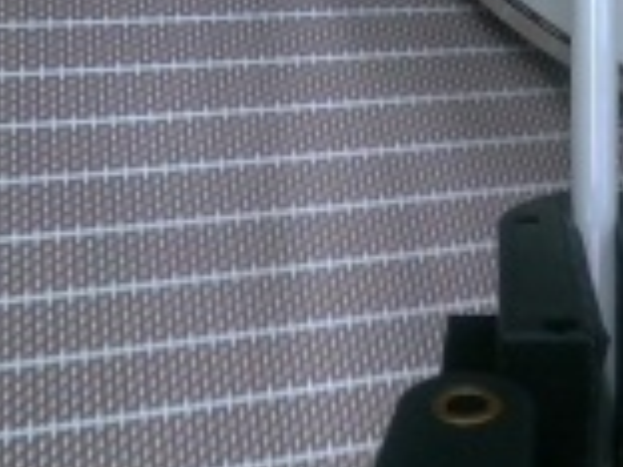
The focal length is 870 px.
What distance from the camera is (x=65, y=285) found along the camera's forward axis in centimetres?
18.1

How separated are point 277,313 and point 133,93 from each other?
0.193 feet

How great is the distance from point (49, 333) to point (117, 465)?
0.094 feet

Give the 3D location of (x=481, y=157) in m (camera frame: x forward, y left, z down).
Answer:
(0.195, -0.039, -0.017)

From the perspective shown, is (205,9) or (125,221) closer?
(125,221)

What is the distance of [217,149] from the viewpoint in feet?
0.636

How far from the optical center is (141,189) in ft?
0.622

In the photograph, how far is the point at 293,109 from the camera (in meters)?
0.199

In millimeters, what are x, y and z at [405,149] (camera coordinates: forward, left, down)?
(195, -21, -19)

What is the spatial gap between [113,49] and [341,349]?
0.276 feet

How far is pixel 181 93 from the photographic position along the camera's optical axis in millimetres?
199

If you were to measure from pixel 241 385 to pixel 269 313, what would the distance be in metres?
0.015

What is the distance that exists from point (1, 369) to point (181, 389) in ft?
0.104

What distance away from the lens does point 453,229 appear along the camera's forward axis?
0.188 metres

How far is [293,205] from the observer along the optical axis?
7.43 inches

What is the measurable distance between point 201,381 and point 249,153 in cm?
5.0

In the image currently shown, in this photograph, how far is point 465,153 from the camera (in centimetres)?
19.5

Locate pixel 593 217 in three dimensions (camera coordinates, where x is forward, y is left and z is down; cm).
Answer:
(9.0, -3.0, -0.2)

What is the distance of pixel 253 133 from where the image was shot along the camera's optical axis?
0.196m
